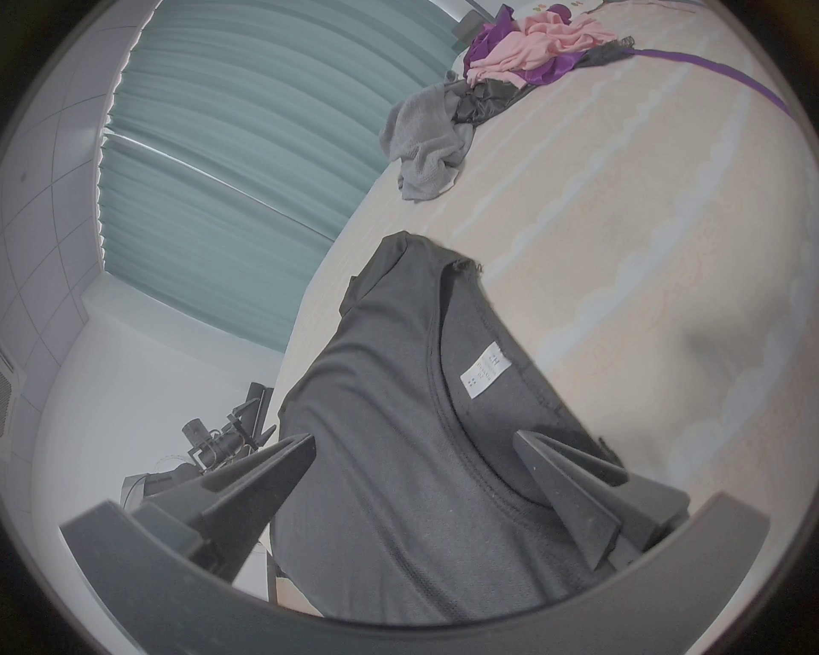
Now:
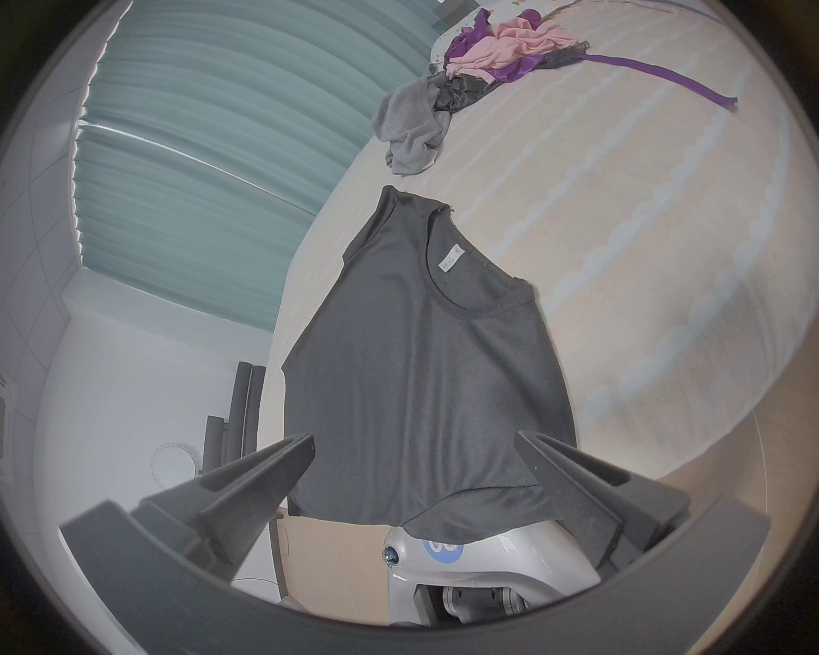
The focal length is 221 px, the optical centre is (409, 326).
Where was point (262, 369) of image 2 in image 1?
[271, 394]
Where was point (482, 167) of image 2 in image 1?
[524, 188]
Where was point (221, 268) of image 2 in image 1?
[237, 288]
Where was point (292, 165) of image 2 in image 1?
[310, 189]
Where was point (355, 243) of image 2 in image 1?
[354, 285]
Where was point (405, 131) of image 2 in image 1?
[415, 145]
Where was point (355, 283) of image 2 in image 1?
[351, 338]
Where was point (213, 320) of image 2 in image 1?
[227, 338]
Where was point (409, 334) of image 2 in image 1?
[406, 446]
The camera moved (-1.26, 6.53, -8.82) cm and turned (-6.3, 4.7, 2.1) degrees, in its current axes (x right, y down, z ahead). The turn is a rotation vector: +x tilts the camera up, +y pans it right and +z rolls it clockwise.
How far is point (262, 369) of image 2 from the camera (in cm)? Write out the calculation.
In image 1: (271, 394)
Lens distortion: too large to triangulate
Depth by eye ≈ 215.7 cm
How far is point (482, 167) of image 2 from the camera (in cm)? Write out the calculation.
In image 1: (524, 188)
Lens distortion: too large to triangulate
Depth by eye ≈ 24.2 cm
